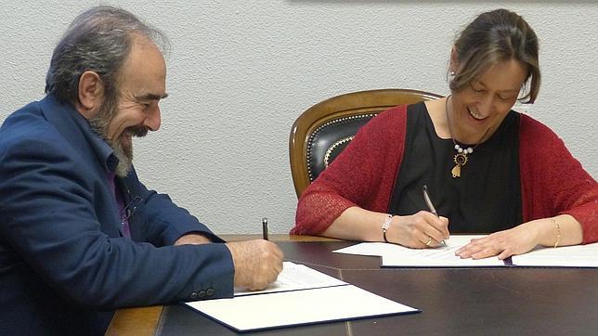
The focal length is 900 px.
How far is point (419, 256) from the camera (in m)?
1.94
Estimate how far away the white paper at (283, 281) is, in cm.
168.2
